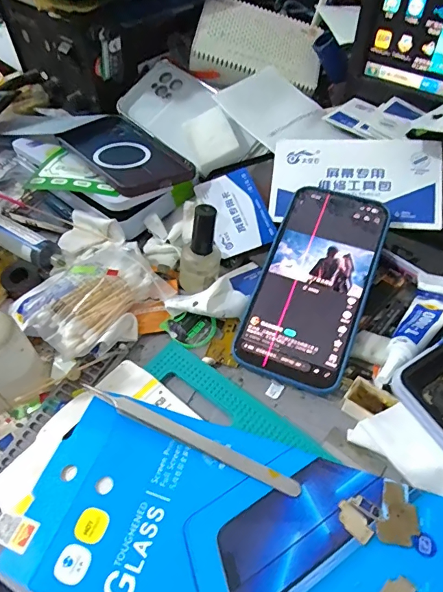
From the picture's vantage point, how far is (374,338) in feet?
1.00

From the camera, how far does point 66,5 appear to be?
0.40m

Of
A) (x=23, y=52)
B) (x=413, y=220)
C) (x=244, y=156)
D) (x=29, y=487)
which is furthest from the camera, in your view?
(x=23, y=52)

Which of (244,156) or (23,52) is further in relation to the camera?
(23,52)

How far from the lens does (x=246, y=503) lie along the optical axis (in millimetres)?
241

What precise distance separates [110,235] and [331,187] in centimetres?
20.0

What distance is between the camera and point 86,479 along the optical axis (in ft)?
0.82

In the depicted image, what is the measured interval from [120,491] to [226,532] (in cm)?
6.6

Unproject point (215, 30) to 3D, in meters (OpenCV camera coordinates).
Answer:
(-0.006, -0.291, 0.456)

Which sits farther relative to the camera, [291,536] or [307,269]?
[307,269]

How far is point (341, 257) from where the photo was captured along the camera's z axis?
324 millimetres

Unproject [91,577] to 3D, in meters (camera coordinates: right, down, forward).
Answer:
(-0.068, 0.146, 0.216)

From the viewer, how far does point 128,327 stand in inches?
12.75

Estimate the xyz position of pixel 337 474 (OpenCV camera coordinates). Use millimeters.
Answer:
(70, 108, 250)

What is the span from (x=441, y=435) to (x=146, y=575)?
181mm

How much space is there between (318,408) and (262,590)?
11.5cm

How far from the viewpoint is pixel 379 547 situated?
0.22 metres

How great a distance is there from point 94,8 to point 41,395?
37.4 centimetres

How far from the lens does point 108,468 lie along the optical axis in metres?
0.25

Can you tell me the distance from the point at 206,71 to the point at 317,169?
0.19m

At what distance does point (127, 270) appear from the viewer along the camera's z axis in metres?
0.34

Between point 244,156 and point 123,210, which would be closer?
point 123,210

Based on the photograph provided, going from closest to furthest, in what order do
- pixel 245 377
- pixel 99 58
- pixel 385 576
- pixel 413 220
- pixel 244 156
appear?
pixel 385 576
pixel 245 377
pixel 413 220
pixel 244 156
pixel 99 58
